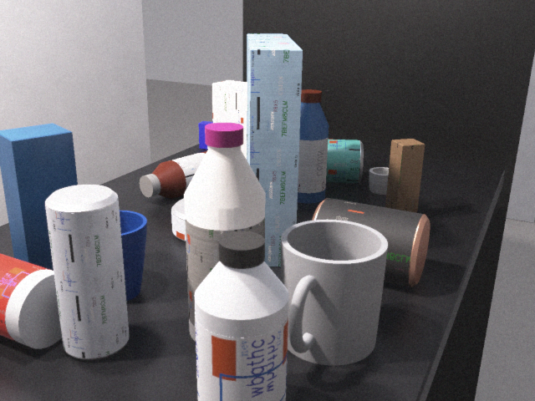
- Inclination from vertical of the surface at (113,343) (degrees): 0
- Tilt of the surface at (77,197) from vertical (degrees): 90
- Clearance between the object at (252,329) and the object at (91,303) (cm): 8.5
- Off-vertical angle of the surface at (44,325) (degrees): 0
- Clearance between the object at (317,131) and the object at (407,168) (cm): 9.5
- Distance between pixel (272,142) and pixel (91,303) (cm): 23.5
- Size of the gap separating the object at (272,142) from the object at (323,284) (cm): 9.0
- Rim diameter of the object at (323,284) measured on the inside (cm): 7.6
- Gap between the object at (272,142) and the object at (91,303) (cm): 16.3
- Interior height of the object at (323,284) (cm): 8.7
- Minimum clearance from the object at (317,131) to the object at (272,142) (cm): 3.0
